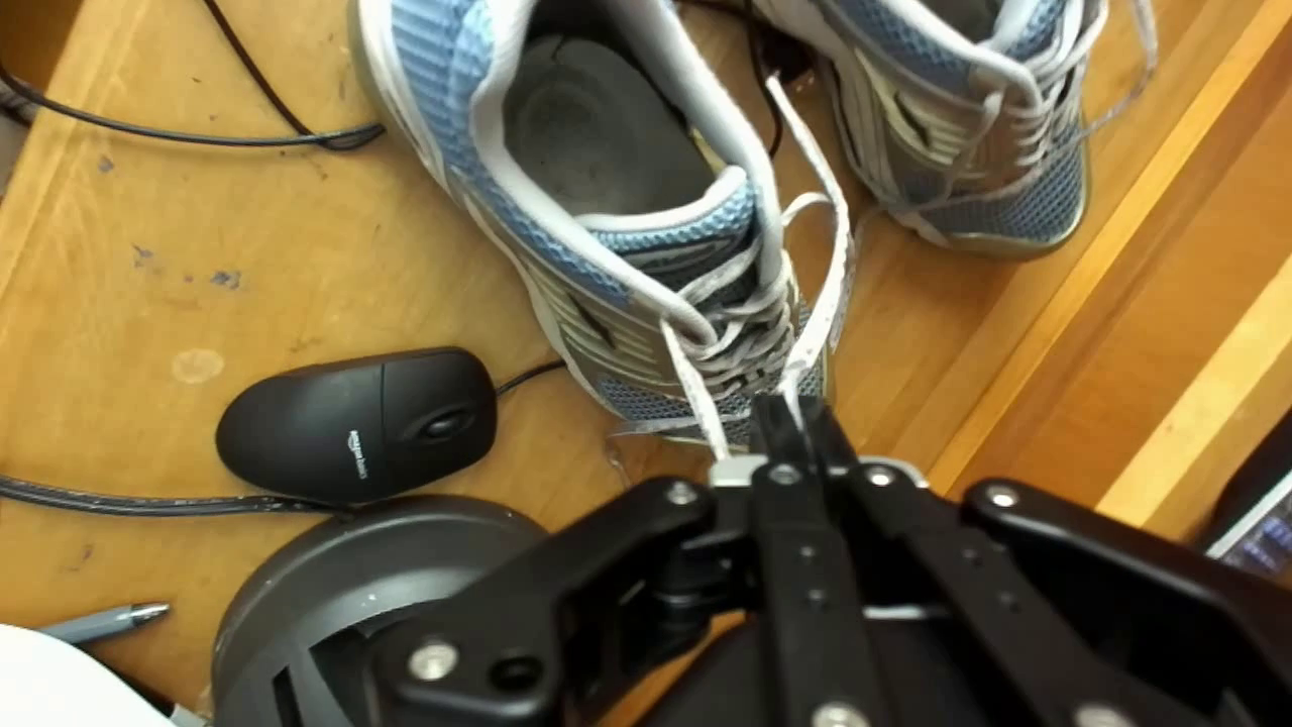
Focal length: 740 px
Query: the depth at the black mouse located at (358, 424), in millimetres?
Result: From the viewpoint of this photo, the black mouse located at (358, 424) is 284 mm away.
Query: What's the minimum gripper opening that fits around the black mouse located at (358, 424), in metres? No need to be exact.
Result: The physical width of the black mouse located at (358, 424) comes out to 0.06 m.
